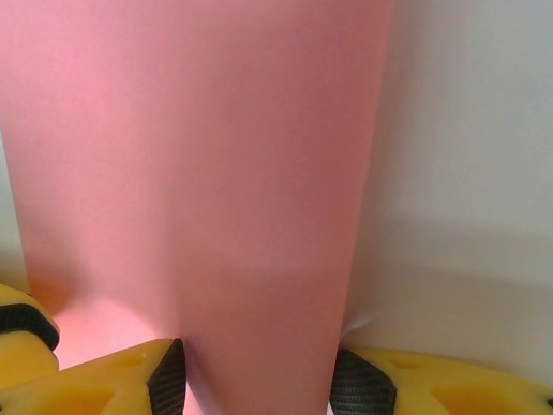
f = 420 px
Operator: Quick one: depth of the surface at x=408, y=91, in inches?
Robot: 2.3 inches.
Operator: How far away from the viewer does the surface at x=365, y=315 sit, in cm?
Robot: Close to 7.4 centimeters.
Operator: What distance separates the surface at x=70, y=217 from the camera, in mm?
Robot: It's 87 millimeters away.
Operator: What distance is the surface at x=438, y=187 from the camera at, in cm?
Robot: 6.2 centimeters from the camera.
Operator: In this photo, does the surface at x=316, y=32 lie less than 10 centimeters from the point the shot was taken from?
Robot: yes
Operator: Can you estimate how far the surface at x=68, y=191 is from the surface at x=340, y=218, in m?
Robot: Around 0.056 meters, point to point.
